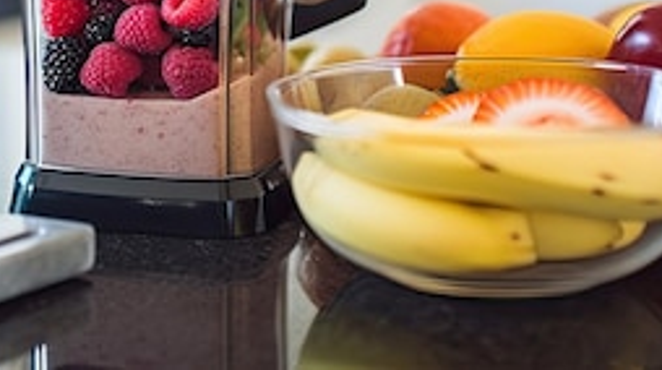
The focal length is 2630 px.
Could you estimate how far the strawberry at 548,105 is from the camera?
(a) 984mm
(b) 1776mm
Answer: (a)
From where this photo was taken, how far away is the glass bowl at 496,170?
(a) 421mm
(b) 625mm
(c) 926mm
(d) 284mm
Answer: (c)
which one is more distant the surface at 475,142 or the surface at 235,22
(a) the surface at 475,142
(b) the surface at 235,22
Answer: (b)
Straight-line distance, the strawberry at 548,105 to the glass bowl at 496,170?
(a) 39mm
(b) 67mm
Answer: (b)
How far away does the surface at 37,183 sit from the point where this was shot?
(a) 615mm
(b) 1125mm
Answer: (b)
